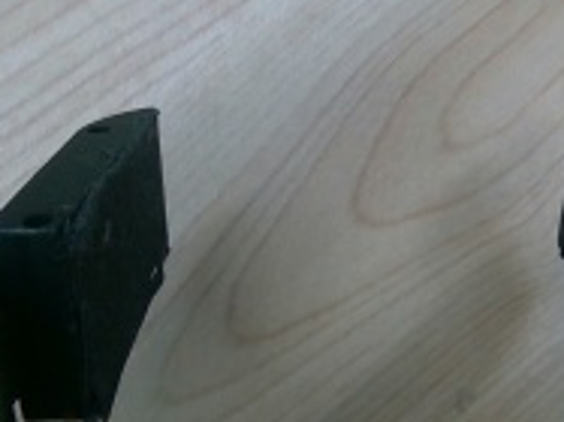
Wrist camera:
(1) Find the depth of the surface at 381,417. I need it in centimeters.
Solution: 11 centimeters
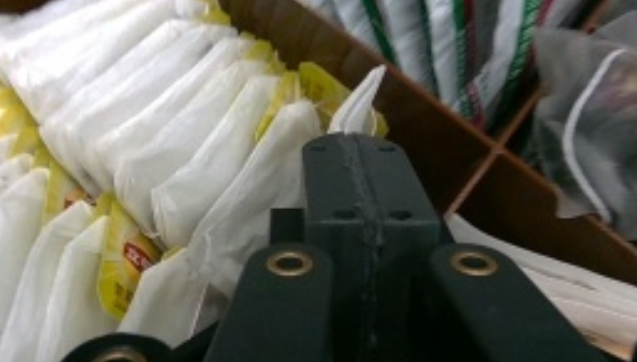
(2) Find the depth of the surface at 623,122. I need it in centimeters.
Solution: 12 centimeters
